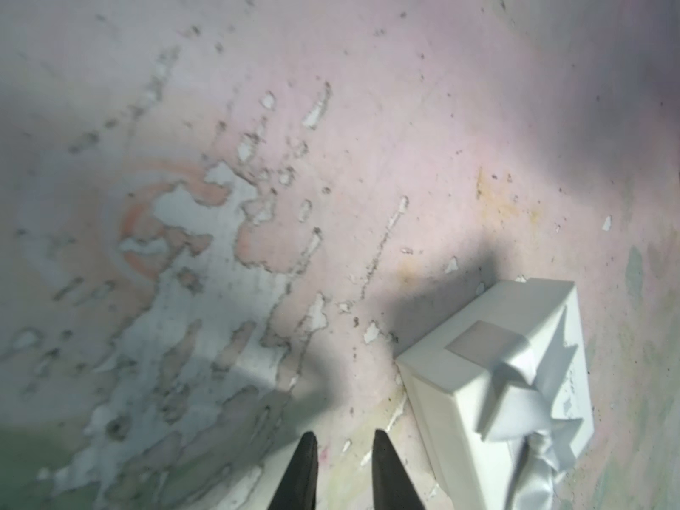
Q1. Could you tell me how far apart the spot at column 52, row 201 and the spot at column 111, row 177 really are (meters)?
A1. 0.012 metres

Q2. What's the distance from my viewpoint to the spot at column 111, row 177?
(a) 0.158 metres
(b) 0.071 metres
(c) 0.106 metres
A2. (b) 0.071 metres

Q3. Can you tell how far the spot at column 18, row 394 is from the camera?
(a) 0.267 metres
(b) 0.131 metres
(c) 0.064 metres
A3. (c) 0.064 metres

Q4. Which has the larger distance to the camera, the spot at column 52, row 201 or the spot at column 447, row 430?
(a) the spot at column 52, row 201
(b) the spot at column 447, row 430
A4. (b) the spot at column 447, row 430

